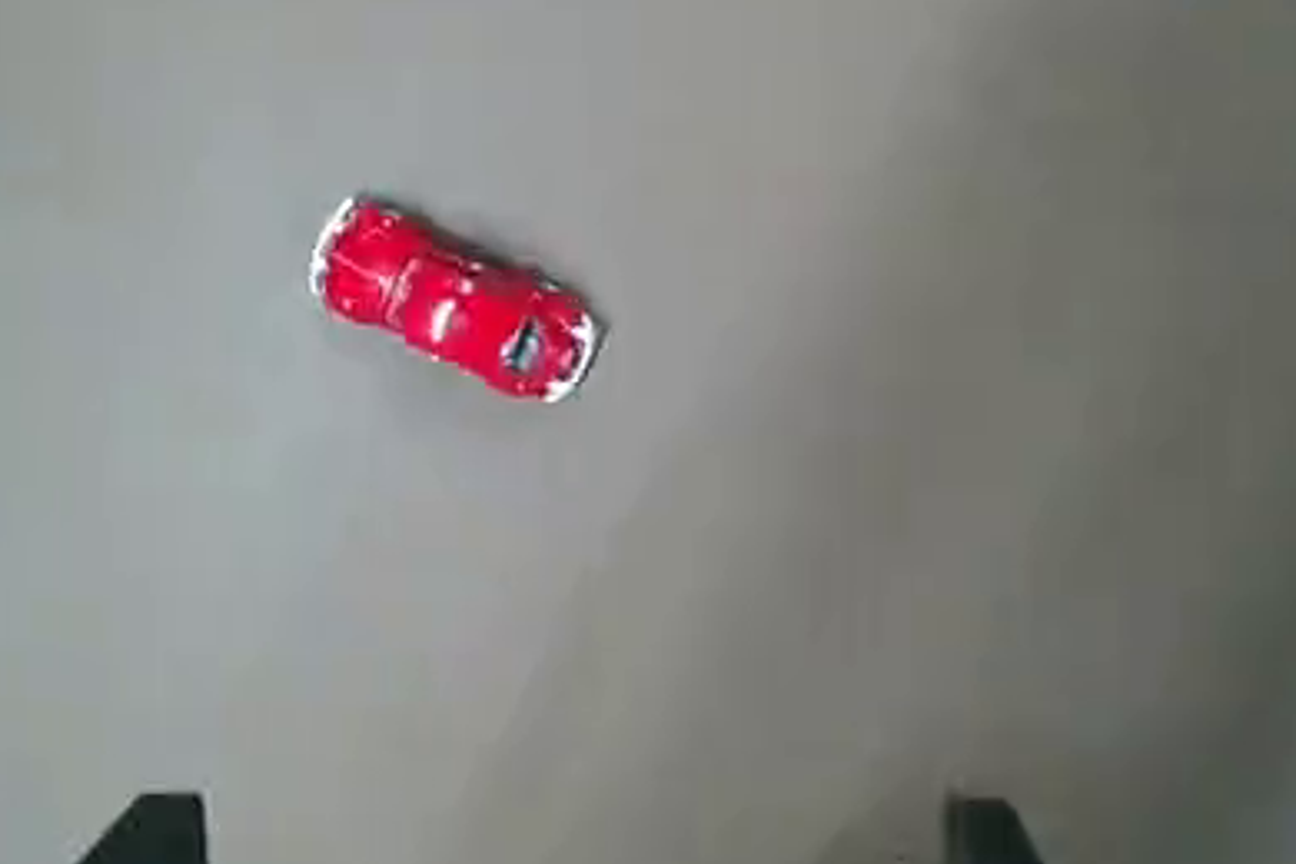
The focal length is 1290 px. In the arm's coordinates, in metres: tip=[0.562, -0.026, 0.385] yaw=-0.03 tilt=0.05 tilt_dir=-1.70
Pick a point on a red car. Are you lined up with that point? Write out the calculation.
Red car: pixel (486, 317)
Going straight down, the gripper lands at: (650, 361)
Gap right in the image ≈ -0.063 m
Gap up in the image ≈ 0.022 m
Image right, in the arm's axes = (cos(yaw), sin(yaw)) = (cos(-0.03), sin(-0.03)) = (1.000, -0.030)
Image up, in the arm's axes = (-sin(yaw), cos(yaw)) = (0.030, 1.000)
Move = gap right * image right + gap up * image up = -0.063 * (1.000, -0.030) + 0.022 * (0.030, 1.000) = (-0.062, 0.024) m
Target = tip + move = (0.562, -0.026) + (-0.062, 0.024) = (0.500, -0.002) m
Length of the move = sqrt((-0.062)^2 + 0.024^2) = 0.066 m
Lined up (within 0.02 m)? 0.066 >= 0.02, so no
